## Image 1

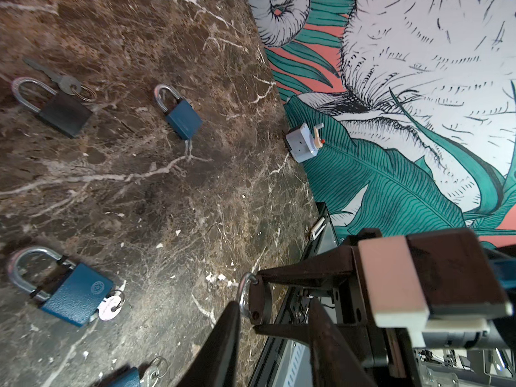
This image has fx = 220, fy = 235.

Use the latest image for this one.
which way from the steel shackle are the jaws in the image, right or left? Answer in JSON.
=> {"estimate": "right"}
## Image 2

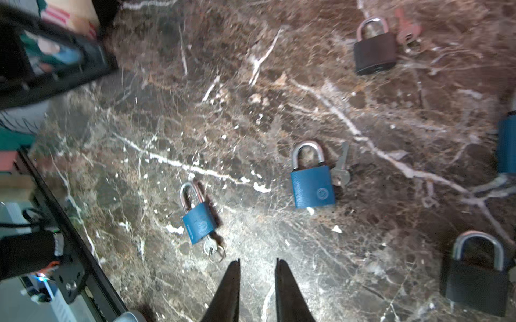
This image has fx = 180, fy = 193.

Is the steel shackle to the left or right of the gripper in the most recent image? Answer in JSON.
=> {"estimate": "right"}
